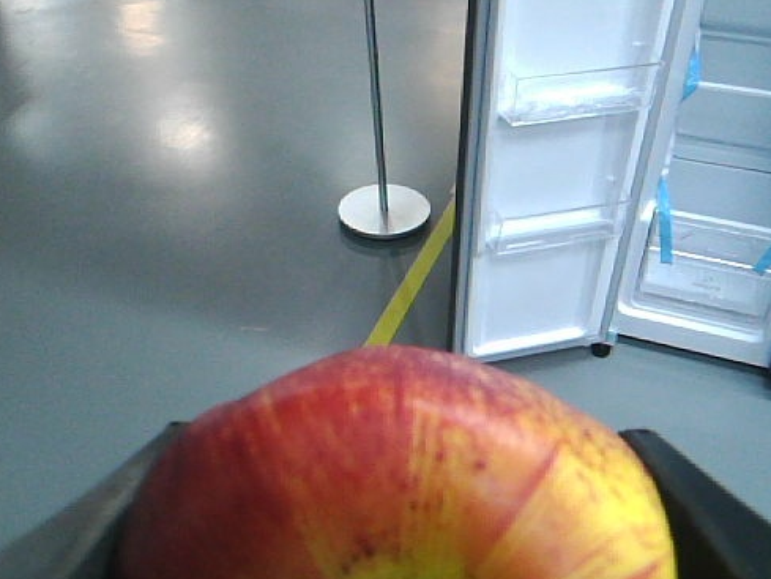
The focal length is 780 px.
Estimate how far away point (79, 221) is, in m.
2.280
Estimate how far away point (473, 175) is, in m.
1.417
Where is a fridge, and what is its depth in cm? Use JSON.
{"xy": [672, 90], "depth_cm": 144.9}
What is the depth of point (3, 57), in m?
3.212
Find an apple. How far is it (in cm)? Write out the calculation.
Pixel: (398, 518)
Endpoints: (126, 518), (664, 518)
Size in the image = 664 - 126 = 538 px
Real size ≈ 6.3 cm
Distance from the camera = focal length × real size / size in the image = 780 × 6.3 / 538 = 9.1 cm
